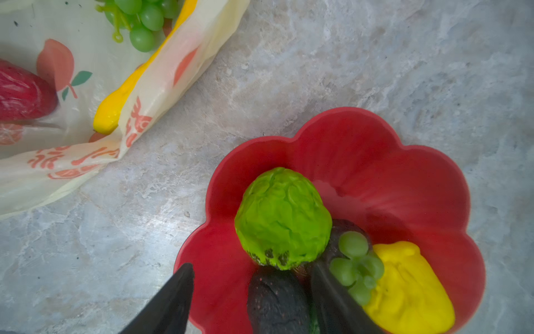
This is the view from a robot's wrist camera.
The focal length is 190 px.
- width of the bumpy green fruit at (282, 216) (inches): 3
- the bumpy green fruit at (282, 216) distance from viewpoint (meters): 0.12
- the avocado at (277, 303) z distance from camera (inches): 6
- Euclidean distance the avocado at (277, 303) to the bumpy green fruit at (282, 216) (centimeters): 8
